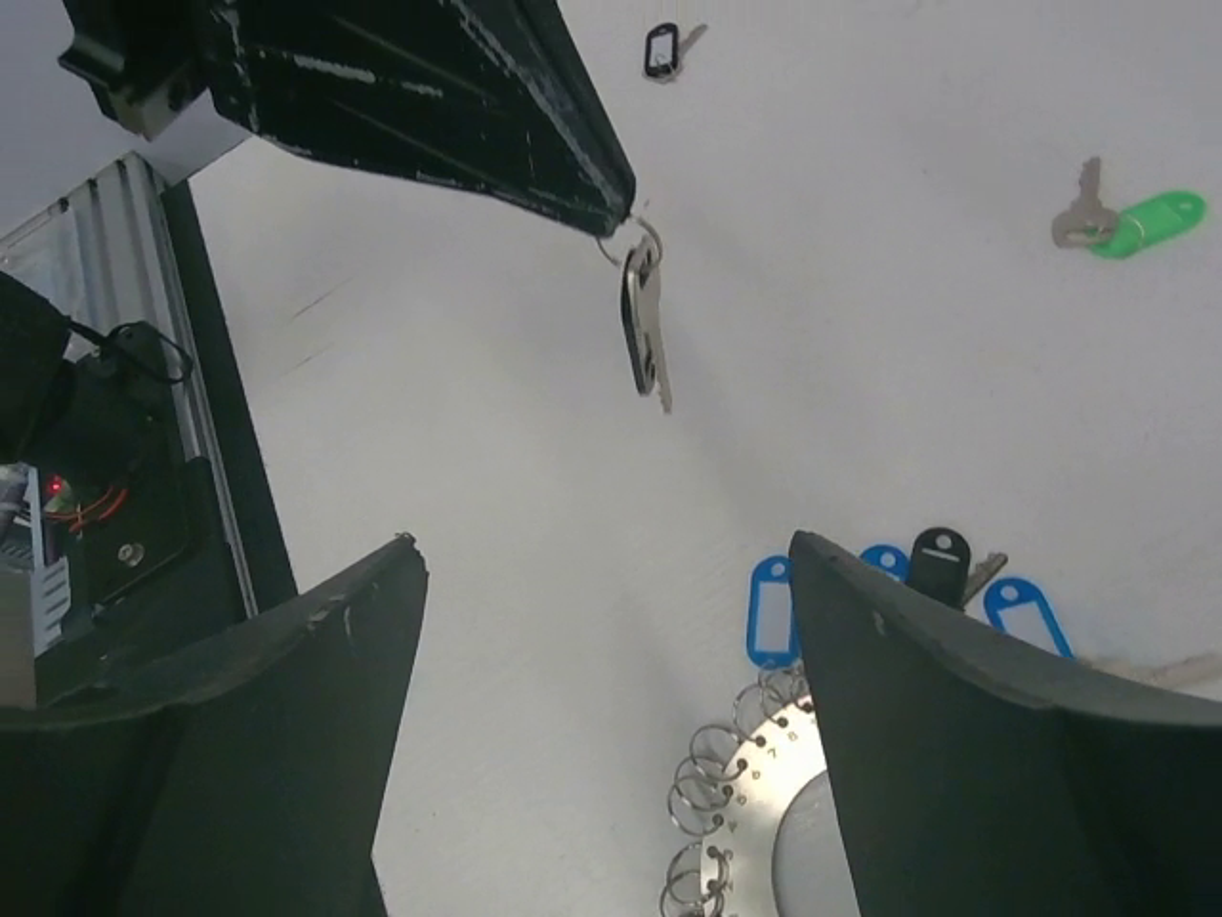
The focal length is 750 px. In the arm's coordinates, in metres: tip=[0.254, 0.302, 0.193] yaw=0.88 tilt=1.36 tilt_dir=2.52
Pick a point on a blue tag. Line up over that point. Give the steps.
Blue tag: pixel (774, 648)
Spot straight below the gripper: (739, 699)
Offset right in the picture ~ 0.016 m
Offset up in the picture ~ 0.020 m
Picture right, in the arm's axes = (cos(yaw), sin(yaw)) = (cos(0.88), sin(0.88)) = (0.637, 0.771)
Picture up, in the arm's axes = (-sin(yaw), cos(yaw)) = (-0.771, 0.637)
Move = offset right * picture right + offset up * picture up = 0.016 * (0.637, 0.771) + 0.020 * (-0.771, 0.637) = (-0.005, 0.025) m
Target = tip + move = (0.254, 0.302) + (-0.005, 0.025) = (0.249, 0.327) m
Distance to move = sqrt((-0.005)**2 + 0.025**2) = 0.025 m
Lined up to begin with (within 0.02 m)? 0.025 >= 0.02, so no
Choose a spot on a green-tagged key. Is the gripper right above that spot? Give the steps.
Green-tagged key: pixel (1169, 214)
Spot straight below the gripper: (739, 699)
Offset right in the picture ~ 0.207 m
Offset up in the picture ~ 0.194 m
Picture right, in the arm's axes = (cos(yaw), sin(yaw)) = (cos(0.88), sin(0.88)) = (0.637, 0.771)
Picture up, in the arm's axes = (-sin(yaw), cos(yaw)) = (-0.771, 0.637)
Move = offset right * picture right + offset up * picture up = 0.207 * (0.637, 0.771) + 0.194 * (-0.771, 0.637) = (-0.018, 0.283) m
Target = tip + move = (0.254, 0.302) + (-0.018, 0.283) = (0.236, 0.585) m
Distance to move = sqrt((-0.018)**2 + 0.283**2) = 0.284 m
Lined up (within 0.02 m)? 0.284 >= 0.02, so no
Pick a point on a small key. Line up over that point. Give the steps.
Small key: pixel (1089, 224)
Spot straight below the gripper: (739, 699)
Offset right in the picture ~ 0.177 m
Offset up in the picture ~ 0.200 m
Picture right, in the arm's axes = (cos(yaw), sin(yaw)) = (cos(0.88), sin(0.88)) = (0.637, 0.771)
Picture up, in the arm's axes = (-sin(yaw), cos(yaw)) = (-0.771, 0.637)
Move = offset right * picture right + offset up * picture up = 0.177 * (0.637, 0.771) + 0.200 * (-0.771, 0.637) = (-0.041, 0.264) m
Target = tip + move = (0.254, 0.302) + (-0.041, 0.264) = (0.213, 0.566) m
Distance to move = sqrt((-0.041)**2 + 0.264**2) = 0.267 m
Lined up to begin with (within 0.02 m)? 0.267 >= 0.02, so no
